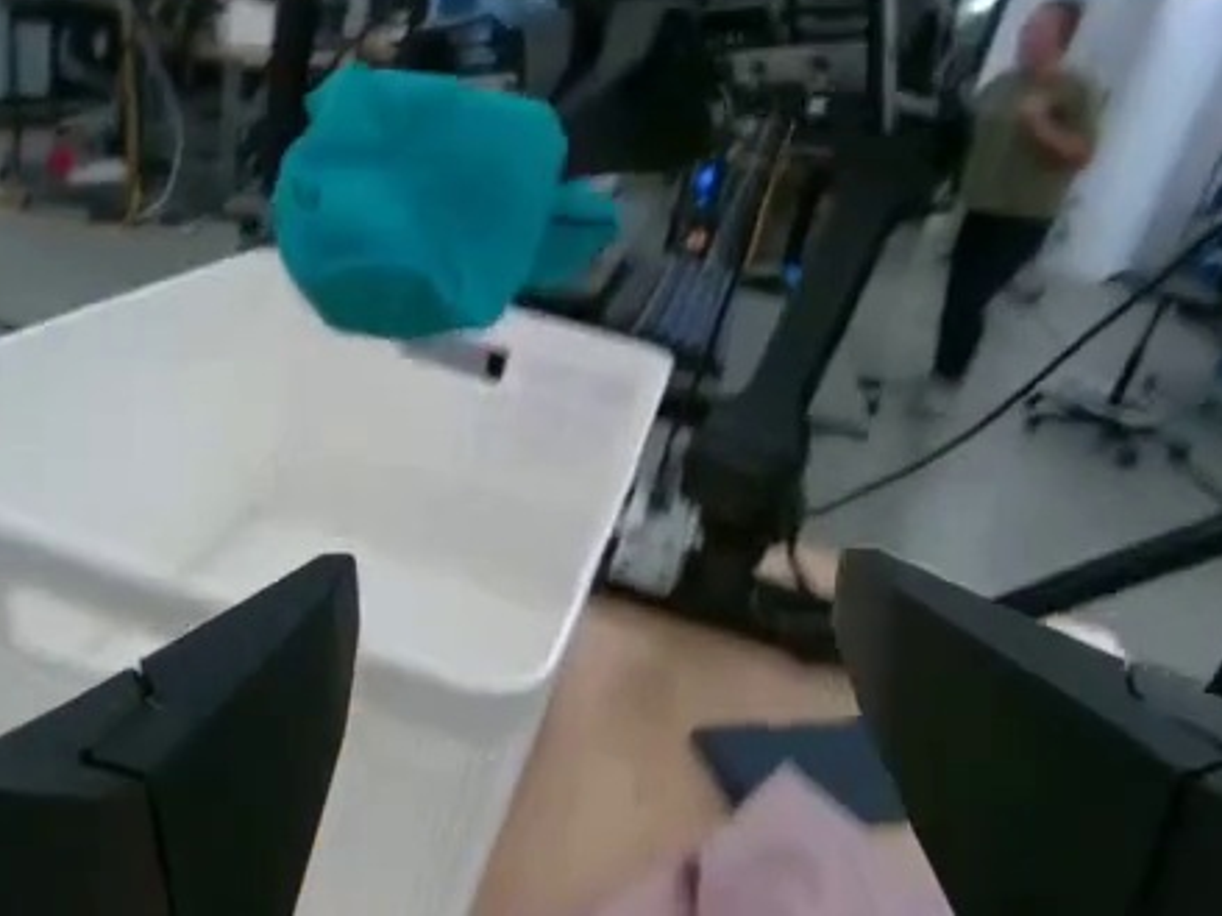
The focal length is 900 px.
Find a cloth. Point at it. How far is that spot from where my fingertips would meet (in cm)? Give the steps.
Where the fingertips would meet: at (591, 581), depth ~ 11.0 cm
Cloth: at (430, 215), depth ~ 23.1 cm
Forward = object depth - fingertip depth = 23.1 - 11.0 = 12.1 cm
Right of the fingertips ~ -3.0 cm
Down from the fingertips ~ -7.2 cm
Distance = sqrt(forward**2 + right**2 + down**2) = sqrt(12.1**2 + (-3.0)**2 + (-7.2)**2) = 14.4 cm
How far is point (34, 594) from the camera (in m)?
0.302
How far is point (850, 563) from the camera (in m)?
0.105
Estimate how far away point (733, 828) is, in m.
0.445
